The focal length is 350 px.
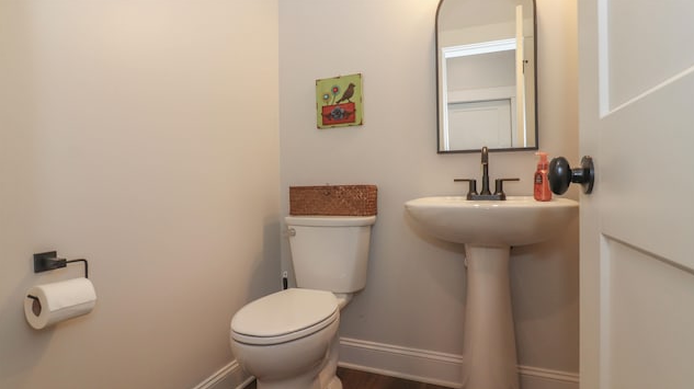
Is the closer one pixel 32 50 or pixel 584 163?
pixel 584 163

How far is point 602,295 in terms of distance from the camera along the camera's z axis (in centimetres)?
53

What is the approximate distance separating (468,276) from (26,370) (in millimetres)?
1374

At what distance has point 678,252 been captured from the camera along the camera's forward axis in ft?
1.09

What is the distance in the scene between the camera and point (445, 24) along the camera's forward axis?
62.9 inches

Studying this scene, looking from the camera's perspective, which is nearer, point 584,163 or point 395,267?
point 584,163

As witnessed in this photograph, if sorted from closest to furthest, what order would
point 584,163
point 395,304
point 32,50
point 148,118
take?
point 584,163, point 32,50, point 148,118, point 395,304

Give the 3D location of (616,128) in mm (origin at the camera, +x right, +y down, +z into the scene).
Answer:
(362, -88, 474)

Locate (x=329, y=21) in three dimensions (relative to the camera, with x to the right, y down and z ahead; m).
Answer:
(-0.09, -0.89, 1.82)

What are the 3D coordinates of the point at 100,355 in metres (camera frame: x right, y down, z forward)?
(-0.74, 0.48, 1.06)

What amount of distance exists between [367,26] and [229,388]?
180 centimetres

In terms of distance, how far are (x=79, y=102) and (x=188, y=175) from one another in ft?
1.42

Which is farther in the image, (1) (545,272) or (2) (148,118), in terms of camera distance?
(1) (545,272)

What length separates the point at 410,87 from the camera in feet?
5.49

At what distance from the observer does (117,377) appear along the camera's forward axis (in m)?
1.11

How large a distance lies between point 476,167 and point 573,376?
93cm

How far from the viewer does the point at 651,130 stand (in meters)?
0.38

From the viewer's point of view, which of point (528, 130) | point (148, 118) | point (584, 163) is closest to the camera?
point (584, 163)

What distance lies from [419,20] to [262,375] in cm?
159

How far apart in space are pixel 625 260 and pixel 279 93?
1778 mm

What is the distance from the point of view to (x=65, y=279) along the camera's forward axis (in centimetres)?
99

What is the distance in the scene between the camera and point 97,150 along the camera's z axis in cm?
106

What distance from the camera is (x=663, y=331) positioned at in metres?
0.37
